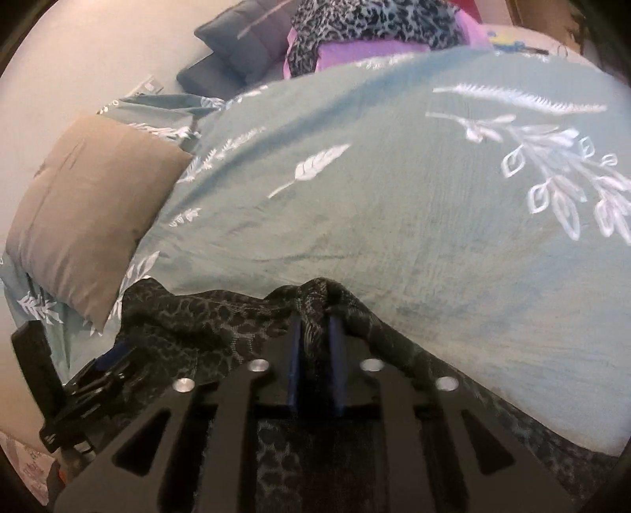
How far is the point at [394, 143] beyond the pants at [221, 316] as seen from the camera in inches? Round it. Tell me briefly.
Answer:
3 inches farther.
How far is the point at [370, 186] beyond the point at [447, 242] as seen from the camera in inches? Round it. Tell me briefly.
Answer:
2 inches farther.
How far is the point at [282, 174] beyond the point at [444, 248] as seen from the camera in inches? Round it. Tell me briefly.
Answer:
5 inches farther.
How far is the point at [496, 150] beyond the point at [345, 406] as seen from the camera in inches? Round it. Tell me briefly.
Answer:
4 inches farther.
